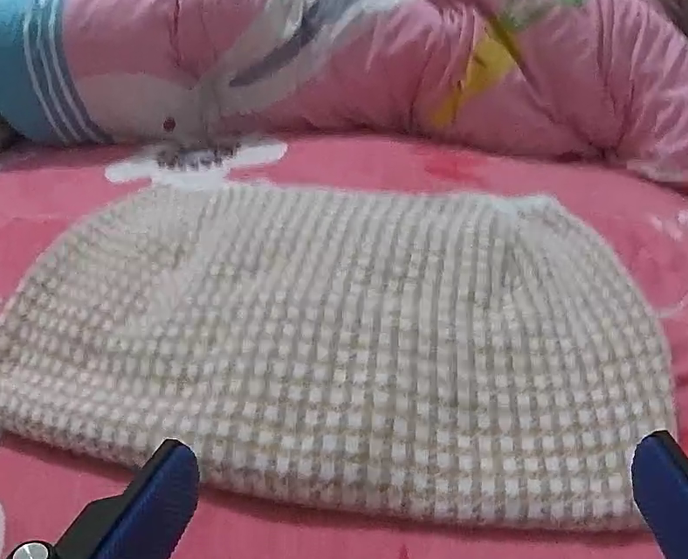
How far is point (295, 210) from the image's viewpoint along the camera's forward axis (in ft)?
1.369

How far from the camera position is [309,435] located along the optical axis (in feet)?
0.867

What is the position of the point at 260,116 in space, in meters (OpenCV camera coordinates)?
(-0.126, -0.238, 0.761)

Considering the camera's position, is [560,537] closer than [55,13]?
Yes

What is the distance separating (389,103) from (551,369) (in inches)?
20.73

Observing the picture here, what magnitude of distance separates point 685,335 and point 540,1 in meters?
0.487

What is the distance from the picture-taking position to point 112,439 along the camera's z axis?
0.270 metres

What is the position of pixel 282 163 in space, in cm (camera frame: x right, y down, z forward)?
(-7.9, -14.6, 66.8)

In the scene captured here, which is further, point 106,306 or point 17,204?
point 17,204

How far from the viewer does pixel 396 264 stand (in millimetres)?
358

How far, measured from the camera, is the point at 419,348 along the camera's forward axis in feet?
0.993

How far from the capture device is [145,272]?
390 millimetres

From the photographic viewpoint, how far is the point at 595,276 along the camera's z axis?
356 millimetres

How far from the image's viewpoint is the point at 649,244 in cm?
48.3

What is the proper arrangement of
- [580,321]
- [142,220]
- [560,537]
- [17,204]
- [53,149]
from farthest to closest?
[53,149] > [17,204] > [142,220] > [580,321] > [560,537]

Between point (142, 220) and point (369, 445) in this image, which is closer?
point (369, 445)

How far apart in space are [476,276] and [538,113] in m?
0.424

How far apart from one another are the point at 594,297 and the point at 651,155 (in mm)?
416

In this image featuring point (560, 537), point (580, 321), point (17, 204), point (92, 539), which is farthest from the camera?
point (17, 204)

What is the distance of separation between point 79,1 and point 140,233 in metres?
0.475

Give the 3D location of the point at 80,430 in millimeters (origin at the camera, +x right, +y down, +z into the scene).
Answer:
(-154, 84, 274)

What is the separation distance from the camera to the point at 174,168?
680mm

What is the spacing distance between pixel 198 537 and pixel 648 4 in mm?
820
